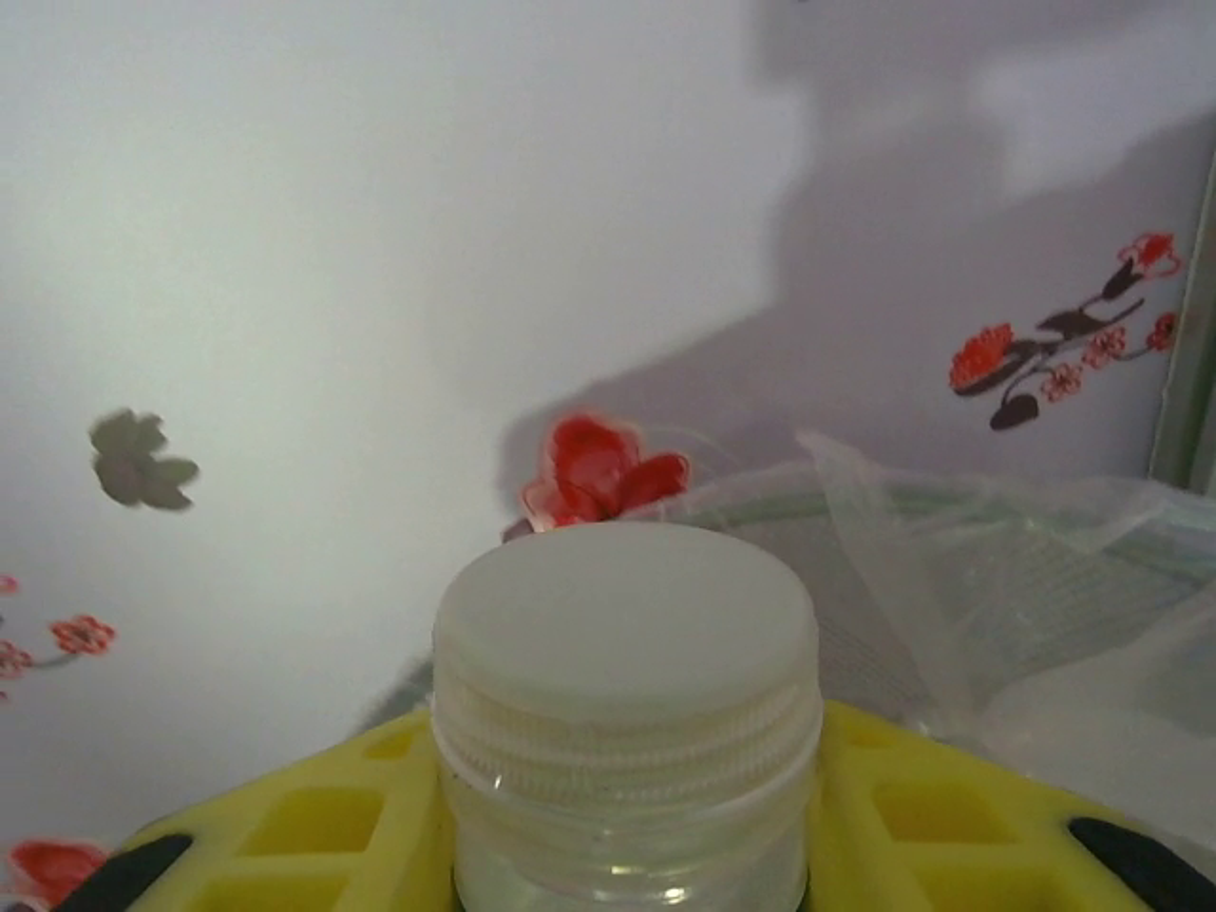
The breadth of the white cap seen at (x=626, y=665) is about 39 mm.
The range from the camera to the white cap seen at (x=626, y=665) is 69 mm.
